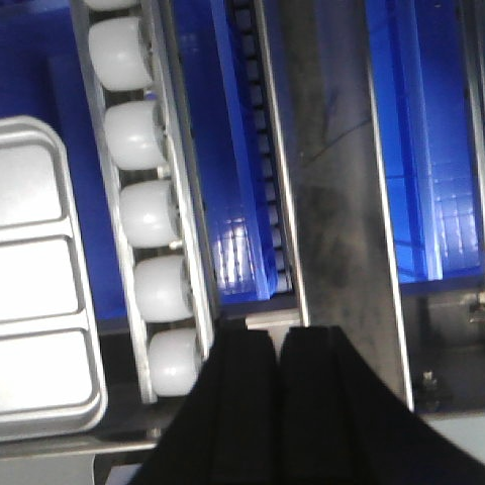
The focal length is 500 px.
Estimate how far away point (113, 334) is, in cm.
24.5
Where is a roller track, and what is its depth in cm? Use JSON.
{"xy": [147, 212], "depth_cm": 22.0}
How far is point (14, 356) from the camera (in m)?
0.23
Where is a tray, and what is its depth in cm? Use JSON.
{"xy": [10, 283], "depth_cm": 22.9}
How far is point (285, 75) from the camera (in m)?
0.21
